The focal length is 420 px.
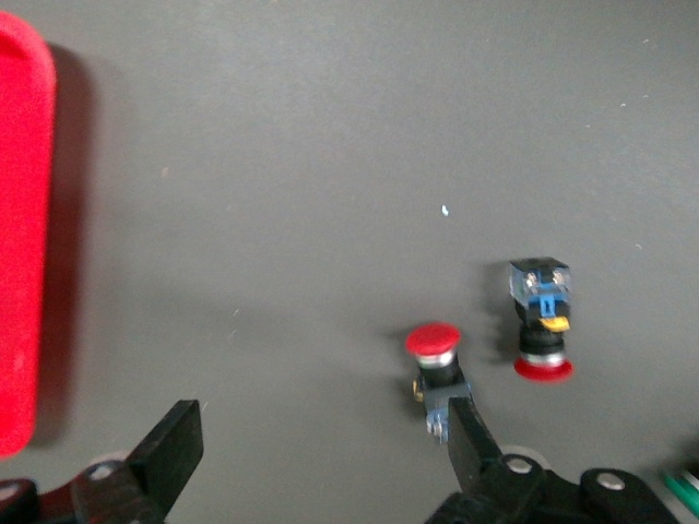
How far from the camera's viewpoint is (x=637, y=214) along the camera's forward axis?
0.289 metres

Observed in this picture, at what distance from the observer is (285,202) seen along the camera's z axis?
308 mm

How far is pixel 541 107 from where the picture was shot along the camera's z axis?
28.2 cm

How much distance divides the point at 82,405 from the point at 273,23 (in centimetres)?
33.9

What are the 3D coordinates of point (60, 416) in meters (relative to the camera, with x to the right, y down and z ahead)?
(-0.249, 0.128, 0.358)

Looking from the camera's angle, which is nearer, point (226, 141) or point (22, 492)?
point (22, 492)

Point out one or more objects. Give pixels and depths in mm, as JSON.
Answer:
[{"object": "red button", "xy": [436, 358], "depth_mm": 291}]

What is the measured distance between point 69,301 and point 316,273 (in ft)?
0.665

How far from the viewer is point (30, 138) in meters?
0.312

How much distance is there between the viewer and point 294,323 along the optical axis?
1.067 feet

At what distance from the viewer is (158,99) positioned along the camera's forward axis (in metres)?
0.302

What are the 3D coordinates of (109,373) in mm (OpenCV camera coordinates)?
(-201, 89, 347)

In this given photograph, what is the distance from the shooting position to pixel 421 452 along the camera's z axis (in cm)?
33.6

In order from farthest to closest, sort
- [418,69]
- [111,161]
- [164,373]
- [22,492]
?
[164,373] → [111,161] → [418,69] → [22,492]

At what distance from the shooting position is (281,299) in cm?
32.3

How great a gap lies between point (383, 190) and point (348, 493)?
249 millimetres

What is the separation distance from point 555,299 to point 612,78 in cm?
15.0

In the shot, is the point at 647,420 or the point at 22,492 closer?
the point at 22,492
